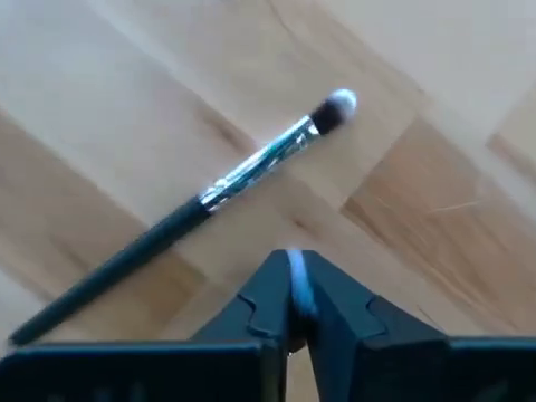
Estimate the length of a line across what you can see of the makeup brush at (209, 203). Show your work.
Physical size ≈ 14.4 cm
Edge pixels: (20, 344), (354, 96)
Size in the image = √((354 - 20)² + (344 - 96)²) = 416 px
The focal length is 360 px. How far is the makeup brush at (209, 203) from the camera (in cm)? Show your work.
Depth = focal length · physical size / size in the image = 360 · 14.4 / 416 = 12.5 cm
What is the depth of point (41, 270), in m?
0.128
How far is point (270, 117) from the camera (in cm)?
11.9
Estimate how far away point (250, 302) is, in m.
0.072
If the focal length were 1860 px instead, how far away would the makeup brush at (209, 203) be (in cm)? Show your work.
Depth = focal length · physical size / size in the image = 1860 · 14.4 / 416 = 64.4 cm
